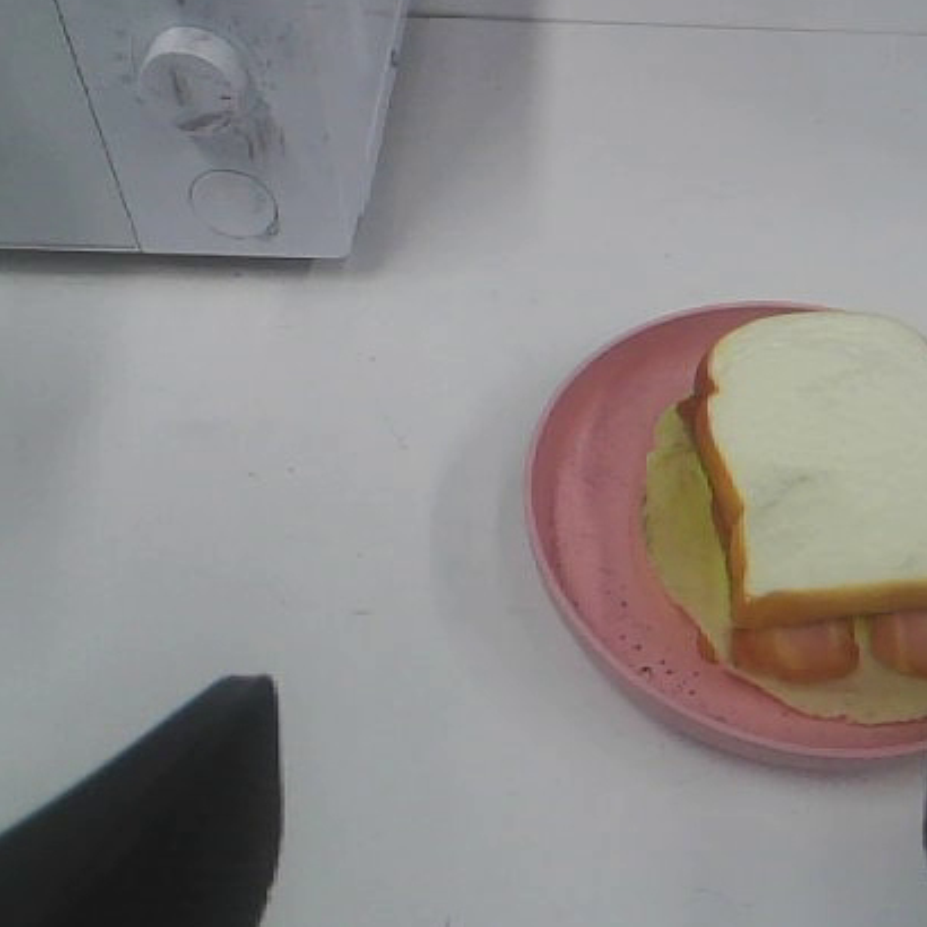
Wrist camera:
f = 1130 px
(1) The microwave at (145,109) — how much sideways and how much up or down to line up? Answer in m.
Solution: 0.177 to the left; 0.043 up
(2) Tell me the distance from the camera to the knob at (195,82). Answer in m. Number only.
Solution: 0.427
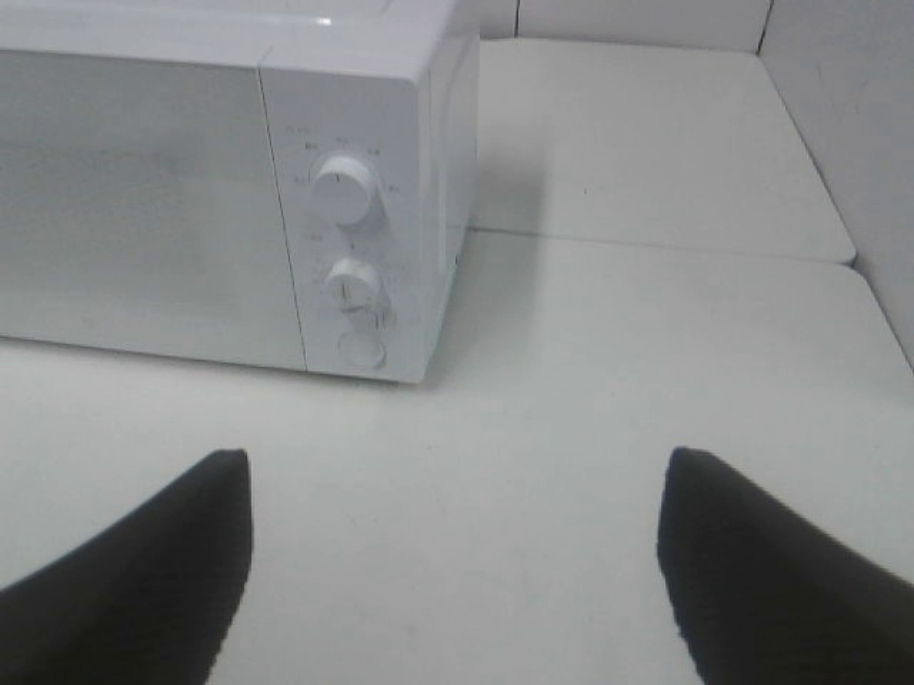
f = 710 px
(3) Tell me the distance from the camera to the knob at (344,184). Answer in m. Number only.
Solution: 0.427
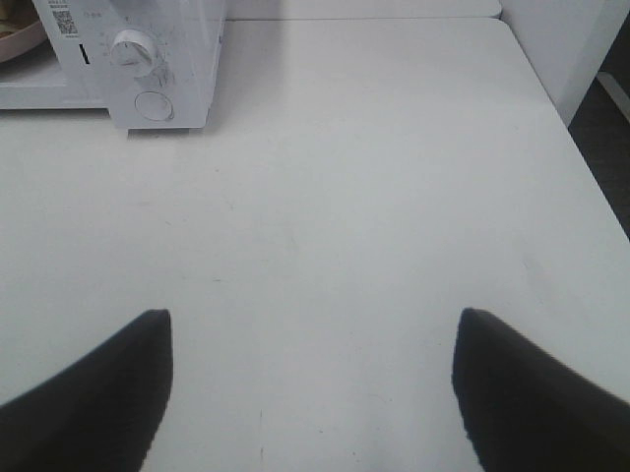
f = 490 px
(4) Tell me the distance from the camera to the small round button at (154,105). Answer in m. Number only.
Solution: 0.489
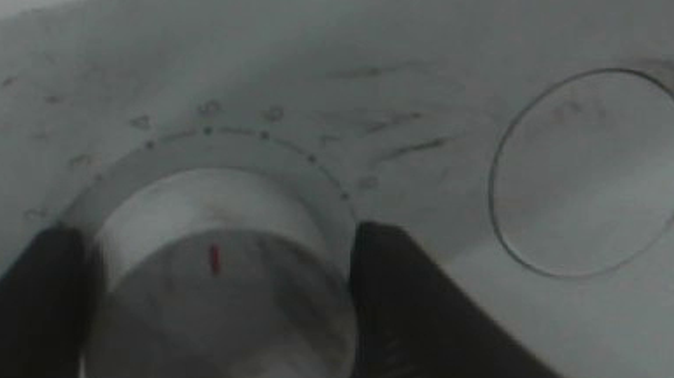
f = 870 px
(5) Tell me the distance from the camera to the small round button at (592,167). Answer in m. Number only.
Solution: 0.138
